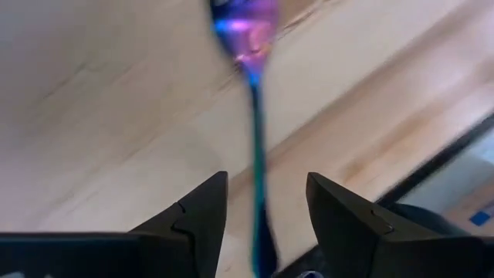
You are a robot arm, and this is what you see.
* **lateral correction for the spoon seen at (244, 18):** left
